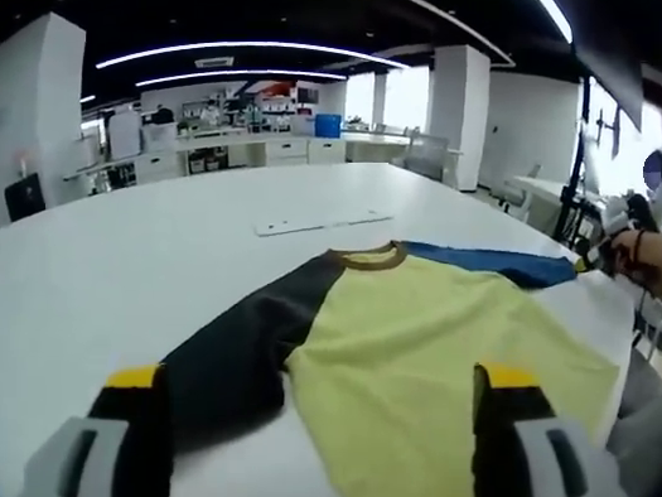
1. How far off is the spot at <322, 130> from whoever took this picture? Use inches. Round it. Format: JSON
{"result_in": 100}
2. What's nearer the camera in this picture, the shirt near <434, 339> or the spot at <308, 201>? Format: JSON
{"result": "shirt near <434, 339>"}
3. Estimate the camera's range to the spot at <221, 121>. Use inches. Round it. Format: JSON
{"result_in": 203}
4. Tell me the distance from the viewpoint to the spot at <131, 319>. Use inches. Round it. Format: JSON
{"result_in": 10}
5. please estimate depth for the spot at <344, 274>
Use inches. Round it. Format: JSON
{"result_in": 14}
